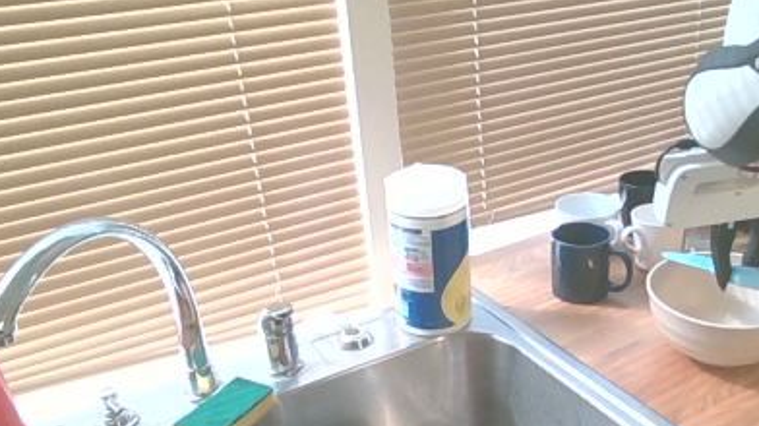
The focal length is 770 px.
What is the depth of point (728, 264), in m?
0.84
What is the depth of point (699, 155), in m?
0.77
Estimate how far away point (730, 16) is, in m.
0.70
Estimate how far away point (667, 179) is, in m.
0.77
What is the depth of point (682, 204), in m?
0.79
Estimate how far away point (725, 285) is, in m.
0.86
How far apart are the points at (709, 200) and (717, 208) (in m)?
0.01
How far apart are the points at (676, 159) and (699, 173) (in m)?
0.03
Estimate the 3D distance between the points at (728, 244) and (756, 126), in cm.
27.0
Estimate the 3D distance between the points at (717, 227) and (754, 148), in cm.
22.7
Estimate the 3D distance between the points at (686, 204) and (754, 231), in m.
0.10
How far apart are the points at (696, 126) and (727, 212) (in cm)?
19.5
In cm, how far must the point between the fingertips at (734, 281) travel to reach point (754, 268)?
3.0
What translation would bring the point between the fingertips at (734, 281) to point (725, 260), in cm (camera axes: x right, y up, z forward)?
-2.2, 2.6, -3.2
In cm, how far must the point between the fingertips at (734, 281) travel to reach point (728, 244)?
6.4
